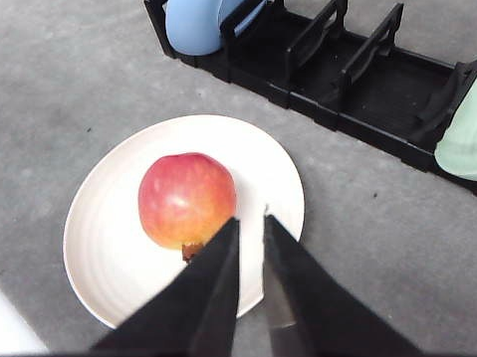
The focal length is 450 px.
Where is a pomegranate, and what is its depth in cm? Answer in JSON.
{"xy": [187, 189], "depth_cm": 33.3}
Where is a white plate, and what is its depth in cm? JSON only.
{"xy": [117, 268], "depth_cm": 37.0}
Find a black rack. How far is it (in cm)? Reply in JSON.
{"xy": [364, 88], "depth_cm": 45.5}
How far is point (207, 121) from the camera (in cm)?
43.7
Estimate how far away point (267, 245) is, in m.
0.108
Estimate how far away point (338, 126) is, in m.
0.433
